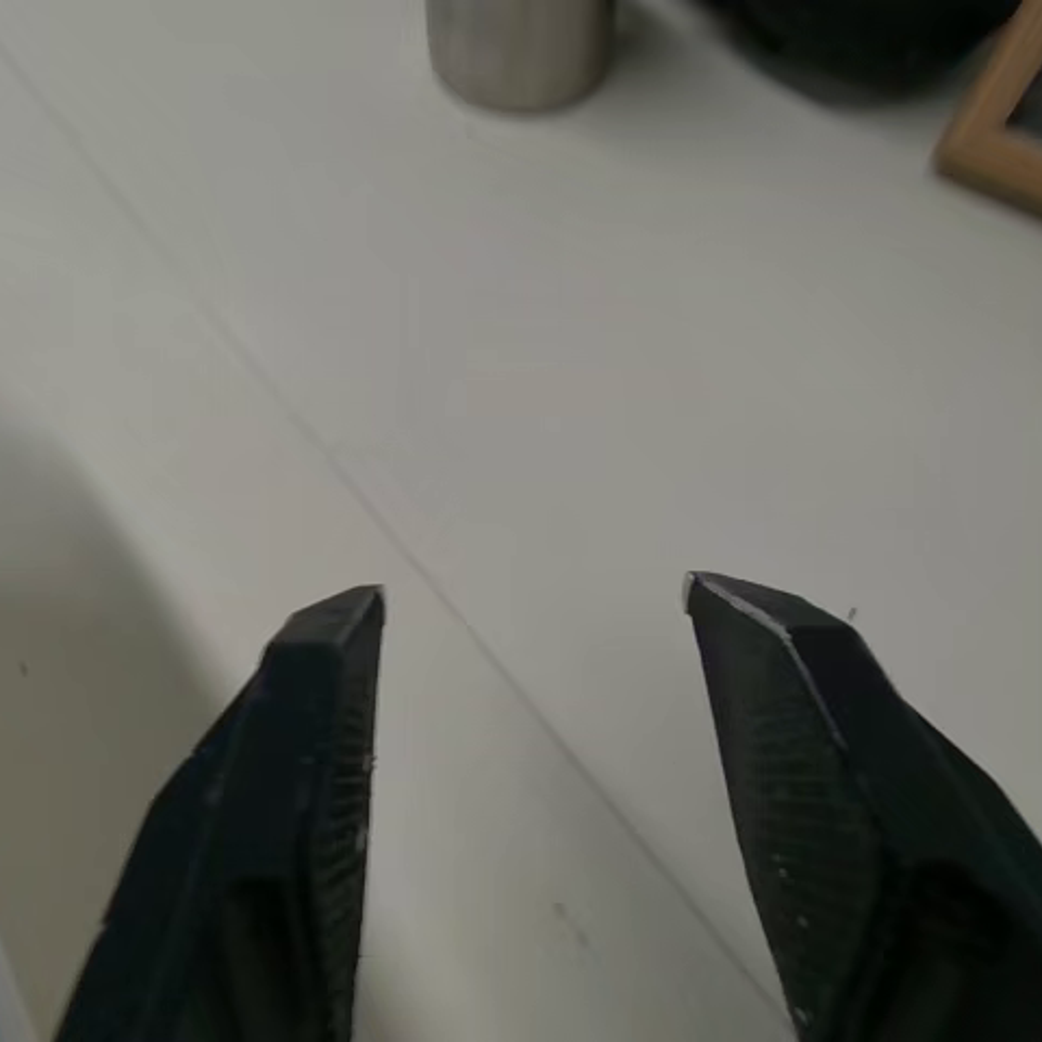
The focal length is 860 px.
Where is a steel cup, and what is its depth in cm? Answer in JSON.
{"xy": [519, 46], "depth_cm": 30.5}
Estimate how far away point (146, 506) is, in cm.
23.9
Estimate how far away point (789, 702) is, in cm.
7.3
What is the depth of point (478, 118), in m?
0.32
